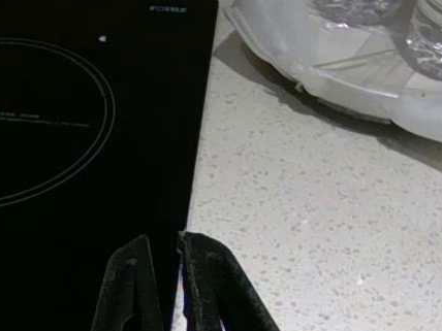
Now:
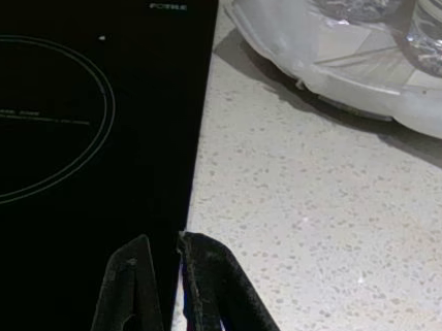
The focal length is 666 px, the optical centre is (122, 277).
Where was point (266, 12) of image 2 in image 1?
[266, 15]
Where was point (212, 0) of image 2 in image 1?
[212, 3]
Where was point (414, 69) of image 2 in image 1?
[413, 72]
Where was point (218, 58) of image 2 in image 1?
[218, 60]
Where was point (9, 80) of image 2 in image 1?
[10, 83]
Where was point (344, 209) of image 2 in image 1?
[343, 212]
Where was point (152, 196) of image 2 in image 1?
[152, 199]
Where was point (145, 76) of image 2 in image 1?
[145, 79]
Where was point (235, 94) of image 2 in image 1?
[235, 96]
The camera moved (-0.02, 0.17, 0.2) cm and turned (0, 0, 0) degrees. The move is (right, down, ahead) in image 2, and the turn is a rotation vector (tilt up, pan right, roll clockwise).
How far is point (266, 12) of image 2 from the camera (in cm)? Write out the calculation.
Same point in image 1: (266, 15)
Lens distortion: small
Corrected for the turn = (266, 15) rotated by (0, 0, 0) degrees = (266, 15)
Parallax in y = 15 − 12 = 3 px, too small to triangulate
Estimated depth ≈ 46.0 cm
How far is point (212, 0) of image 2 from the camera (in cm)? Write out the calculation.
Same point in image 1: (212, 3)
Lens distortion: small
Corrected for the turn = (212, 3) rotated by (0, 0, 0) degrees = (212, 3)
Parallax in y = 3 − 0 = 3 px, too small to triangulate
Estimated depth ≈ 53.8 cm
